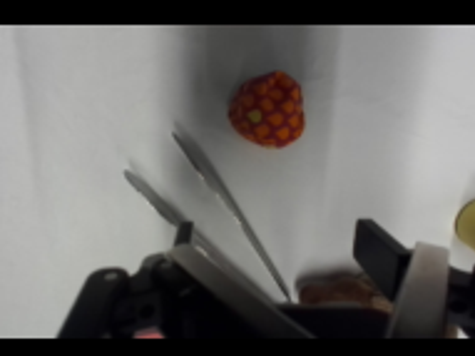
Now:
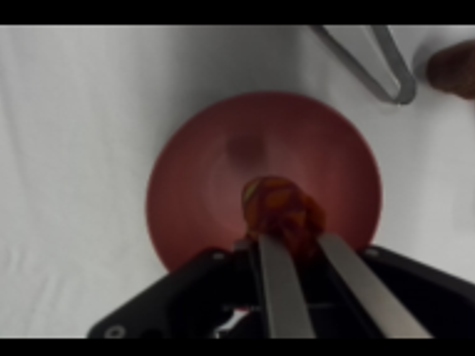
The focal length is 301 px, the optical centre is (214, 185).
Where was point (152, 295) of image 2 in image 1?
on the gripper
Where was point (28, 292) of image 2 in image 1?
out of view
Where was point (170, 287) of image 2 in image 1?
on the gripper
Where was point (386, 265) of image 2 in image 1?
on the gripper
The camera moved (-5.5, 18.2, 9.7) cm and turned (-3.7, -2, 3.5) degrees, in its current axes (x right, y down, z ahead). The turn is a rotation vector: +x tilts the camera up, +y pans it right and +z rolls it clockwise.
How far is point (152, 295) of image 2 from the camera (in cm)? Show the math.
In image 1: it moves with the camera, so can't triangulate
Estimated depth ≈ 9.1 cm
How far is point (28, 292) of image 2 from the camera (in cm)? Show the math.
In image 1: out of view, so can't triangulate
Estimated depth ≈ 31.0 cm
